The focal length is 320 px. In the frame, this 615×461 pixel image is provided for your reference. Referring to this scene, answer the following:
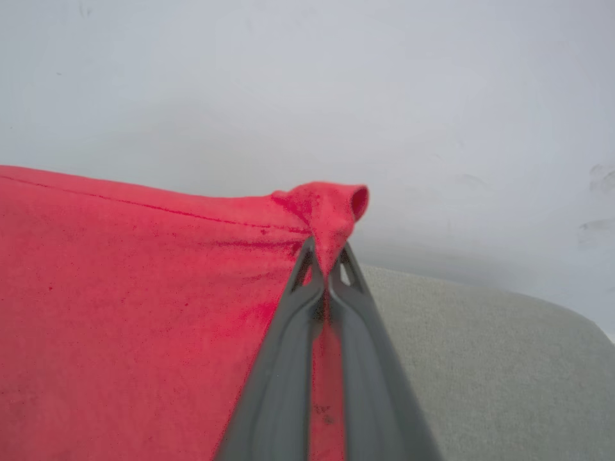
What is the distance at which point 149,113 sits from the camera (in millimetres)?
495

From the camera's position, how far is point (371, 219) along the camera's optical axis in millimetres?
542

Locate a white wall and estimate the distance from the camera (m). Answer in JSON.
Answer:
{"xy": [490, 96], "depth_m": 0.372}

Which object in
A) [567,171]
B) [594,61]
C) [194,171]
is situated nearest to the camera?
[594,61]

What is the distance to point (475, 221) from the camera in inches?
19.63

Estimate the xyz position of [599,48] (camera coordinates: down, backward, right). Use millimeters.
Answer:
(-200, -312, 321)

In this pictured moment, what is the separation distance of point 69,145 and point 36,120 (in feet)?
0.210

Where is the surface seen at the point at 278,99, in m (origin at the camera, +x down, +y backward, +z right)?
(-0.183, -0.435, -0.040)

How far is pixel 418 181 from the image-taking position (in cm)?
47.3

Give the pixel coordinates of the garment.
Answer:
(72, 288)

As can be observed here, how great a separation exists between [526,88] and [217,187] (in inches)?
19.05

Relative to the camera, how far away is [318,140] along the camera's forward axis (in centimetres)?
46.4

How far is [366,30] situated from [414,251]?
1.216 feet

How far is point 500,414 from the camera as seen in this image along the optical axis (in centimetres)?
29.0

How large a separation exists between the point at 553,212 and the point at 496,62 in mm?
256

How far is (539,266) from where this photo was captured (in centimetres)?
53.2

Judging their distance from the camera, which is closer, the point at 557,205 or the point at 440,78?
the point at 440,78

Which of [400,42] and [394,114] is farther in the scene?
[394,114]

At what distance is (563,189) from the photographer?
1.402 feet
